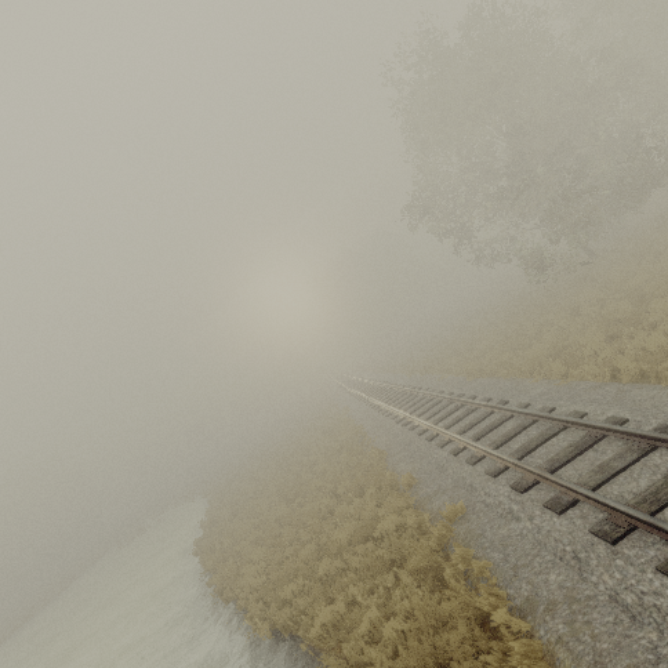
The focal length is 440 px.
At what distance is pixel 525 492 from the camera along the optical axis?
8.64m

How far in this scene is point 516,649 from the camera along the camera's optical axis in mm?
5620

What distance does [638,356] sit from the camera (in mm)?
12591

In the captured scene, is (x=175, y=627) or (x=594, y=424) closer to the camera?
(x=594, y=424)

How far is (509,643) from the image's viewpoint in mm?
5649

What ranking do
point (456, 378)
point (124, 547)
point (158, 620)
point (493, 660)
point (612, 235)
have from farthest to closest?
point (124, 547), point (612, 235), point (456, 378), point (158, 620), point (493, 660)

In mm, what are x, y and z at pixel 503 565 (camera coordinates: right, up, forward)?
(2695, -3750, 7350)

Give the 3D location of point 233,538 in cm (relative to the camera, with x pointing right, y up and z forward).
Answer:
(-451, -912, 1914)

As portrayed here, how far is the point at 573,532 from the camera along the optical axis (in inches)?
272

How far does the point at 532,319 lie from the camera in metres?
25.0

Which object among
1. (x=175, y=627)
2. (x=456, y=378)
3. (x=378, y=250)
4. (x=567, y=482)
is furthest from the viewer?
(x=378, y=250)

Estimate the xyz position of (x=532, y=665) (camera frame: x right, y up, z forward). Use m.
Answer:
(2.35, -3.99, 5.47)

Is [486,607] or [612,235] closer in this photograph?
[486,607]

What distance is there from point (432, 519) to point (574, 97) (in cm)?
2743

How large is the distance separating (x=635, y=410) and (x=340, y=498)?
33.0 ft

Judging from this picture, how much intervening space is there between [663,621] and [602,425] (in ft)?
14.2

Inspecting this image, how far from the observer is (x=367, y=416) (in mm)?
26237

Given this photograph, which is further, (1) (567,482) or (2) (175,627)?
(2) (175,627)
